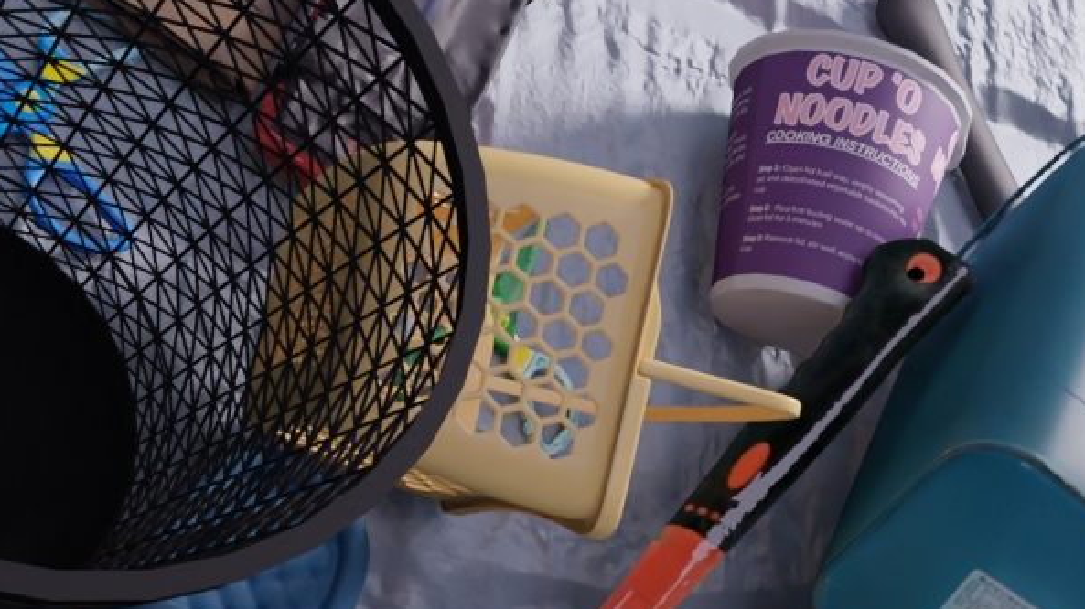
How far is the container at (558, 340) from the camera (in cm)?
62.7
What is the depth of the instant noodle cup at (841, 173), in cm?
81.4
